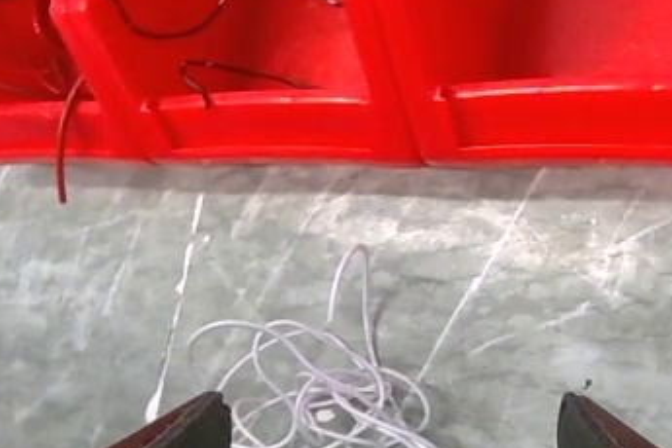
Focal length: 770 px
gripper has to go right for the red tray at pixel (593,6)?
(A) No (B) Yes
B

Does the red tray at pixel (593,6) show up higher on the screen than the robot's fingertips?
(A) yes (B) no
A

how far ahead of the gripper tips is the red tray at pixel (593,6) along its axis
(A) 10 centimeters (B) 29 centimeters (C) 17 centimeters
C

